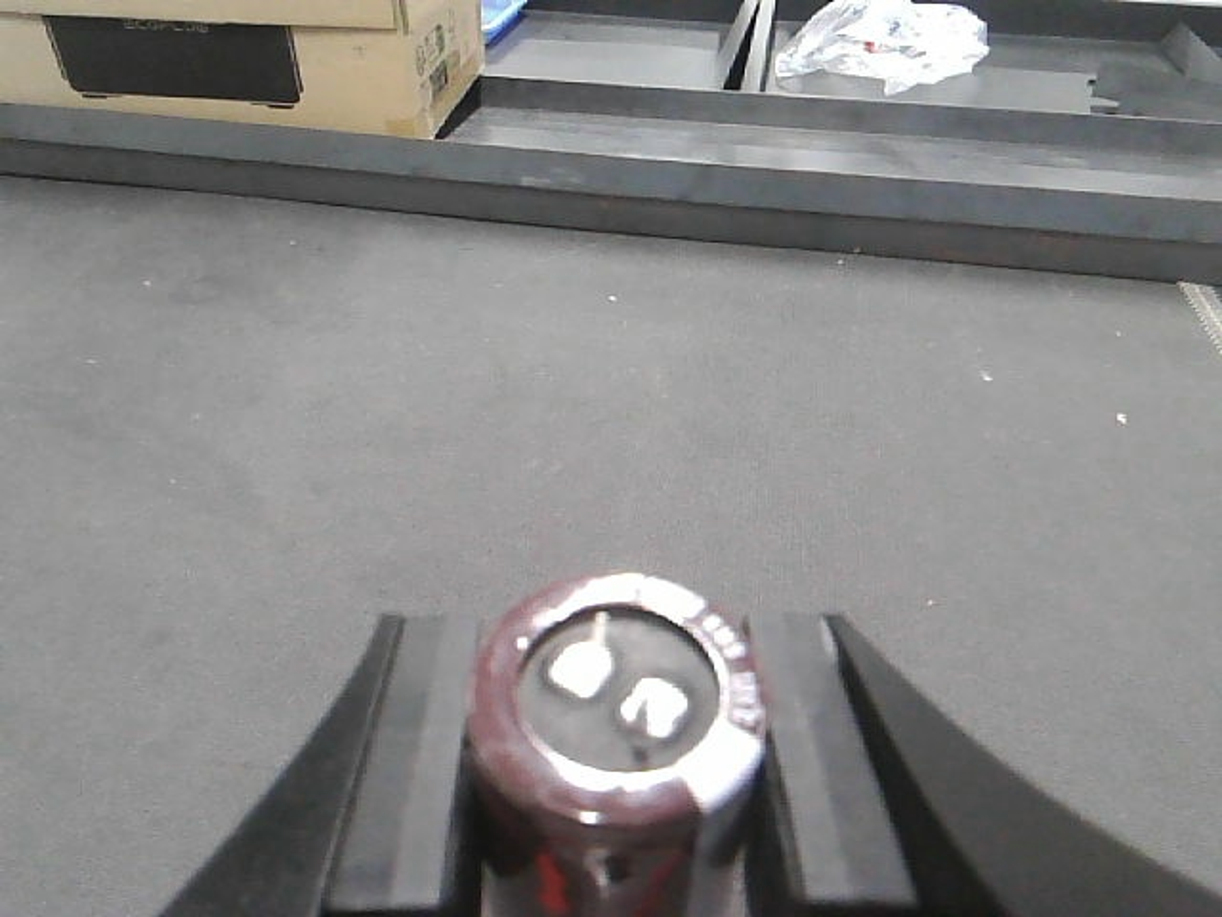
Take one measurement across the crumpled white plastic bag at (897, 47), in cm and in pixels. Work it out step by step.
True size ≈ 30.1 cm
Edges: (785, 47), (988, 47)
Apparent size = 988 − 785 = 203 px
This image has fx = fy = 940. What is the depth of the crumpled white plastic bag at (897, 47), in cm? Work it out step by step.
Depth = focal length × true size / apparent size = 940 × 30.1 / 203 = 139.4 cm
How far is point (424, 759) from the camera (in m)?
0.085
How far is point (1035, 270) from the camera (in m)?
0.839
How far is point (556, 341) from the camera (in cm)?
75.8
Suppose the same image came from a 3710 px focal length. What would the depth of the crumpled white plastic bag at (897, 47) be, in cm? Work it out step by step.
Depth = focal length × true size / apparent size = 3710 × 30.1 / 203 = 550.1 cm
